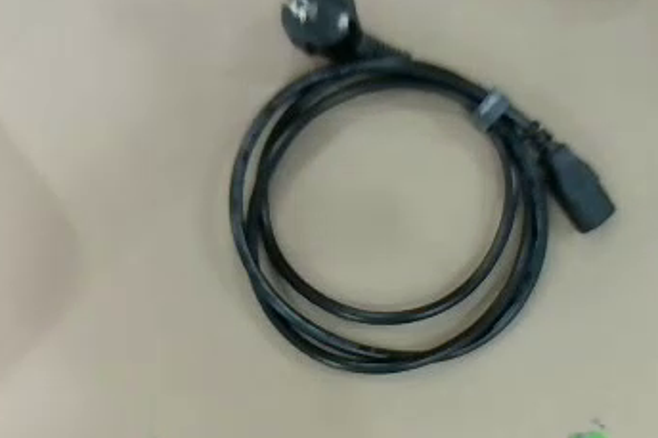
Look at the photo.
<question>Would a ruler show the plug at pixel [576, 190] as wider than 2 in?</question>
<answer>no</answer>
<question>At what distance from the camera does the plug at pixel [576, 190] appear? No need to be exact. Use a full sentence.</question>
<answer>The image puts the plug at pixel [576, 190] at a depth of 13 in.</answer>
